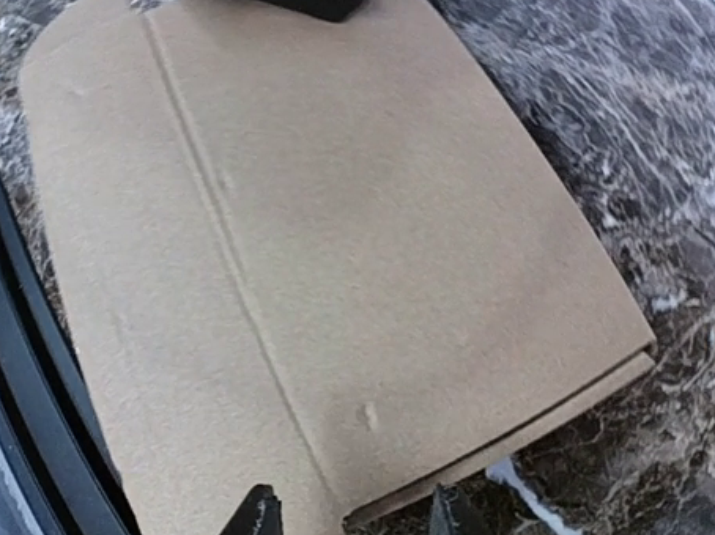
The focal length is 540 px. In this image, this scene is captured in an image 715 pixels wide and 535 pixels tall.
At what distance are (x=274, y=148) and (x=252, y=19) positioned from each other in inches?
2.01

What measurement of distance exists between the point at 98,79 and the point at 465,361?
5.74 inches

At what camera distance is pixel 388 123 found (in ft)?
0.478

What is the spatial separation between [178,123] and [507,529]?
6.66 inches

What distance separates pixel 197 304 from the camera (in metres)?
0.135

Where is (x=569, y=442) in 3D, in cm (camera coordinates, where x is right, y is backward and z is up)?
(7.2, -17.0, -6.1)

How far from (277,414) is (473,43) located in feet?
0.560

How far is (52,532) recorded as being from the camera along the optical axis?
7.22 inches

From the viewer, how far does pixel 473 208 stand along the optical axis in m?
0.137

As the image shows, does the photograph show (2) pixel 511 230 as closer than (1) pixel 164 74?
Yes

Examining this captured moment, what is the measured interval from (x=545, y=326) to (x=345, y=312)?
0.049 m

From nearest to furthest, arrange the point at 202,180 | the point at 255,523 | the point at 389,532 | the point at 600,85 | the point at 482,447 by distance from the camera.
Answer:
1. the point at 255,523
2. the point at 482,447
3. the point at 202,180
4. the point at 389,532
5. the point at 600,85

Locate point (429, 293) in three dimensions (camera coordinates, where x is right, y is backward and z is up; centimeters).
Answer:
(1.8, -13.1, -0.6)

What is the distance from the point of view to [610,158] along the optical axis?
19.2 cm

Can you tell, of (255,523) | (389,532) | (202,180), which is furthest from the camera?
(389,532)

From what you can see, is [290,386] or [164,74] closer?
[290,386]

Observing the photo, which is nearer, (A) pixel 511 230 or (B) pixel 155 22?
(A) pixel 511 230

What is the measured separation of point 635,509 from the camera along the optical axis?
160 mm

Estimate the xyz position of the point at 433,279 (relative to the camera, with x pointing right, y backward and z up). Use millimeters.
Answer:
(19, -132, -3)

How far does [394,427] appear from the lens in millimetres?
123

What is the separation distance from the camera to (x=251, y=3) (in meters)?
0.163

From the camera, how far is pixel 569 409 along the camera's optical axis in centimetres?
12.2

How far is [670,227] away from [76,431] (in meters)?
0.248
